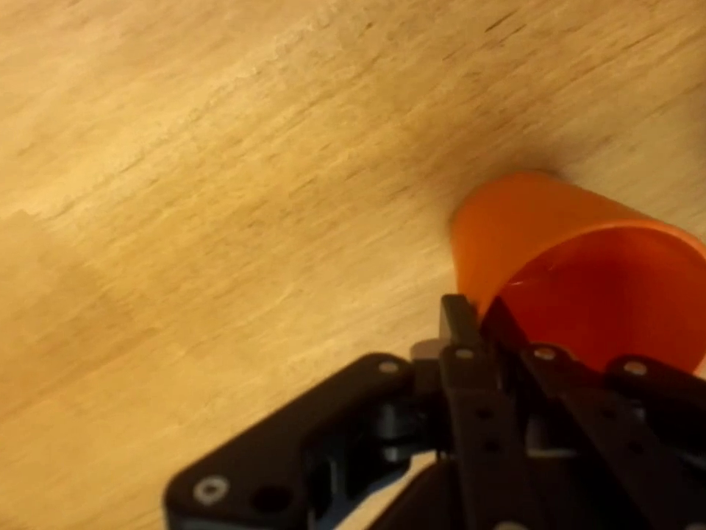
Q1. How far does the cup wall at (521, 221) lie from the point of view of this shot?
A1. It's about 0.170 m away.

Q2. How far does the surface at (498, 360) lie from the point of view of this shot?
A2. It's about 0.144 m away.

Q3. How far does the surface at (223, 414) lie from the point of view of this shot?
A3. It's about 0.278 m away.

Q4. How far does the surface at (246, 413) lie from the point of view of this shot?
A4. It's about 0.278 m away.

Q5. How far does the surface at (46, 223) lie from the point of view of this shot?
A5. It's about 0.230 m away.

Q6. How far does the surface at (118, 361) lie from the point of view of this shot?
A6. It's about 0.262 m away.

